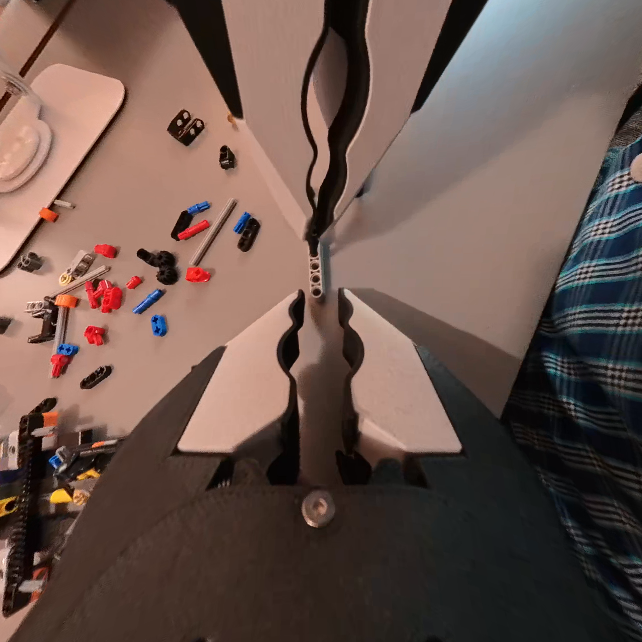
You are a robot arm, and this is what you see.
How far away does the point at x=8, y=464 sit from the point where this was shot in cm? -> 16.5 centimetres
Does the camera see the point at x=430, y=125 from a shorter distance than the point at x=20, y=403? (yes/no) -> Yes
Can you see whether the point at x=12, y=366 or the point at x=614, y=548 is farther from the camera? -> The point at x=12, y=366
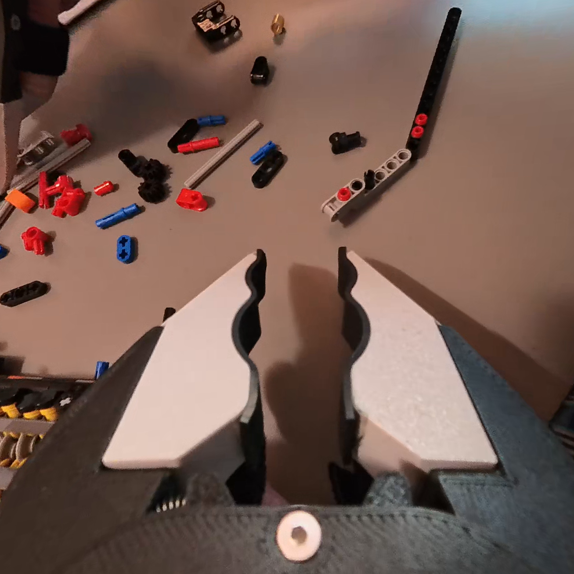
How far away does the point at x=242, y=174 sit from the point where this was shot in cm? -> 19.7 centimetres
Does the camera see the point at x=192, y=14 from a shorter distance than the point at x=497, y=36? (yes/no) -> No
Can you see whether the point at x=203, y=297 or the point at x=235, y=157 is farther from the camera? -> The point at x=235, y=157
